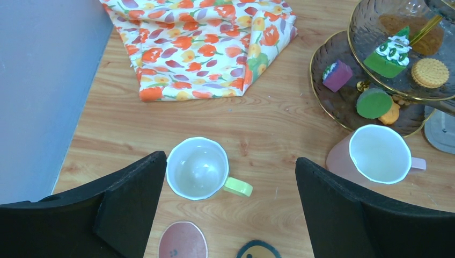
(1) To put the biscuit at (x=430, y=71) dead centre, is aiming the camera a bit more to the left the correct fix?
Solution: No.
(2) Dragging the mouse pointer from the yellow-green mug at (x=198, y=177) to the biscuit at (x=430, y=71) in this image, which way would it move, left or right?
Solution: Right.
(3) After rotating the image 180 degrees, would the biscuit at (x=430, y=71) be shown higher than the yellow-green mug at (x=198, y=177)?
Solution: No.
